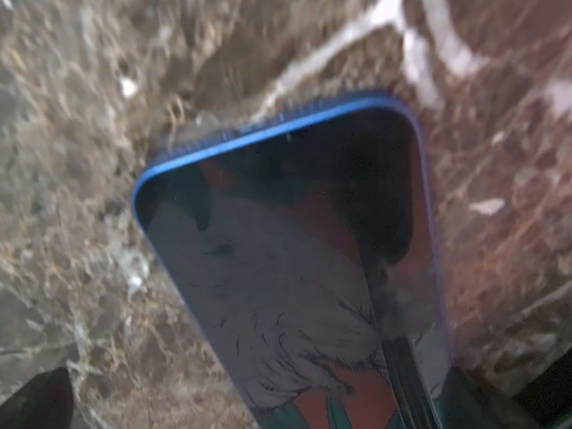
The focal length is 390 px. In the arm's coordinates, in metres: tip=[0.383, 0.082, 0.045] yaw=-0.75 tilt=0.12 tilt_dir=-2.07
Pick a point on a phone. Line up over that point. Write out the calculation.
Phone: pixel (285, 215)
Spot straight below the gripper: (251, 293)
Offset right in the image ~ 0.008 m
Offset up in the image ~ 0.028 m
Image right, in the arm's axes = (cos(yaw), sin(yaw)) = (cos(-0.75), sin(-0.75)) = (0.732, -0.682)
Image up, in the arm's axes = (-sin(yaw), cos(yaw)) = (0.682, 0.732)
Move = offset right * image right + offset up * image up = 0.008 * (0.732, -0.682) + 0.028 * (0.682, 0.732) = (0.025, 0.015) m
New position = tip + move = (0.383, 0.082) + (0.025, 0.015) = (0.408, 0.097) m
Distance to move = sqrt(0.025**2 + 0.015**2) = 0.029 m
Lined up before the move (within 0.02 m)? 0.029 >= 0.02, so no
